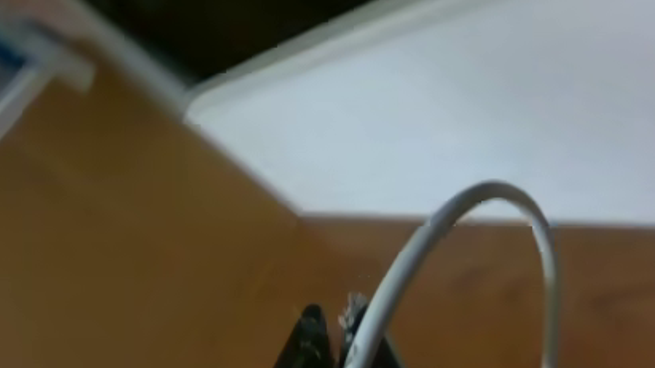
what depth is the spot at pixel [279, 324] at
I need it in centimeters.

100.2 centimeters

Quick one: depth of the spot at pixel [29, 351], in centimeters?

91.2 centimeters

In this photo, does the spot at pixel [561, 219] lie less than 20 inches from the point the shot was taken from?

no

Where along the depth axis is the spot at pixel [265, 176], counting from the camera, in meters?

1.142 meters

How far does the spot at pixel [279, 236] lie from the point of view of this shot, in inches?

46.2 inches

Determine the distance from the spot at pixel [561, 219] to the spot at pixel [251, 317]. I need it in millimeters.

656 millimeters

